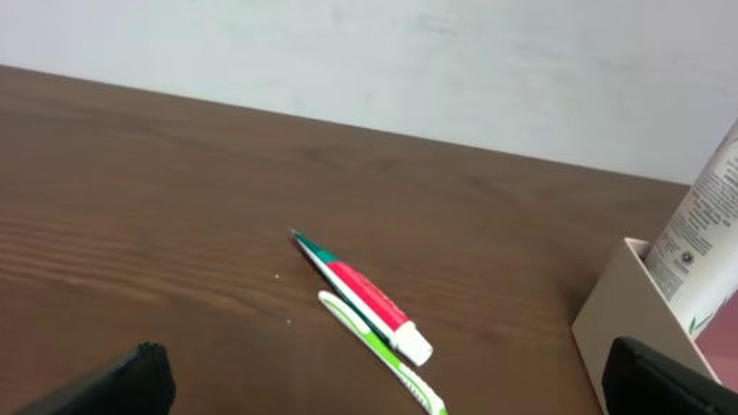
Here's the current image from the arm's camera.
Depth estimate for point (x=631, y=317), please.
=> 28.3 centimetres
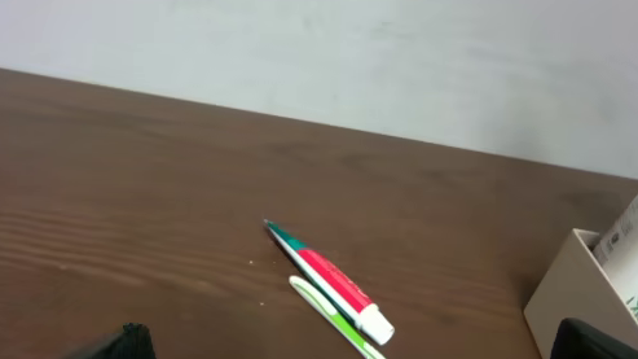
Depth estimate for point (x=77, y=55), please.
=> 59.9 centimetres
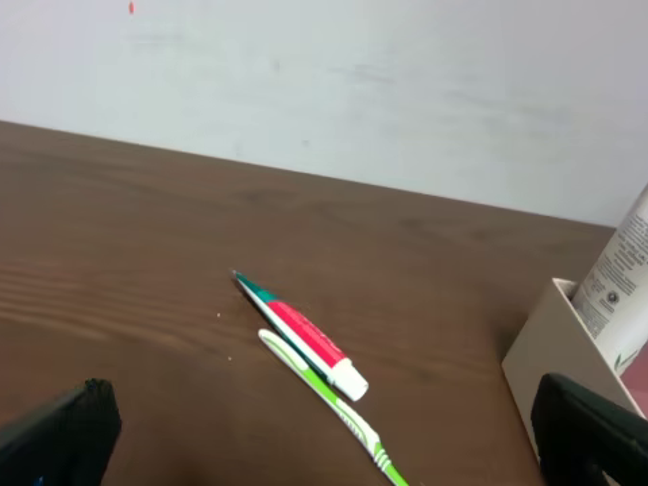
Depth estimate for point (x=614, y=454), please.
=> 7.1 centimetres
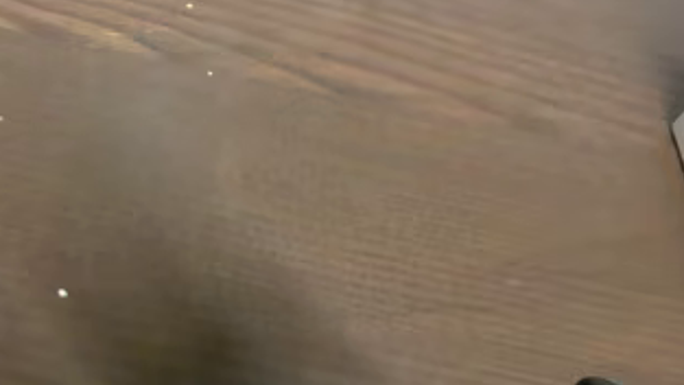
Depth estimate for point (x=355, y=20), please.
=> 35.6 centimetres
